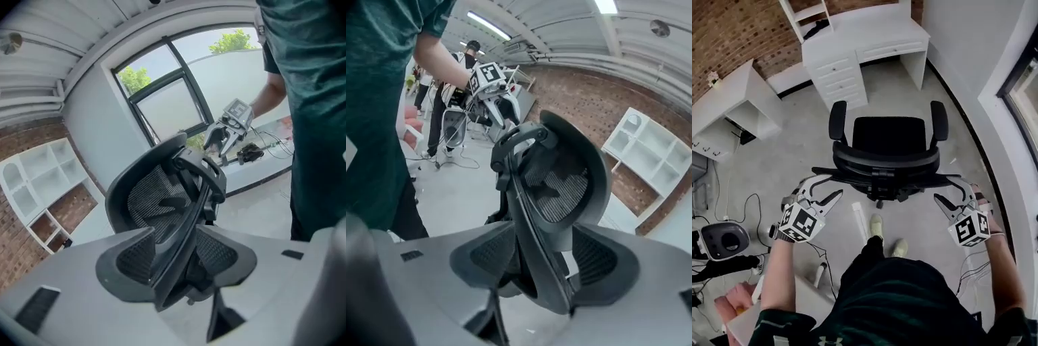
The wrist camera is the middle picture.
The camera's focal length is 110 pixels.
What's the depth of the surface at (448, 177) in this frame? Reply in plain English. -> The surface at (448, 177) sits 140.3 centimeters from the camera.
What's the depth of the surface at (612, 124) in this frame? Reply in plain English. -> The surface at (612, 124) sits 123.8 centimeters from the camera.
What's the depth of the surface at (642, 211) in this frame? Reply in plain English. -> The surface at (642, 211) sits 91.9 centimeters from the camera.
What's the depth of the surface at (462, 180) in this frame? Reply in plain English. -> The surface at (462, 180) sits 147.7 centimeters from the camera.
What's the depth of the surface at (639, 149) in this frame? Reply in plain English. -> The surface at (639, 149) sits 90.3 centimeters from the camera.
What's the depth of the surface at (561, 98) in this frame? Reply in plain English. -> The surface at (561, 98) sits 194.7 centimeters from the camera.
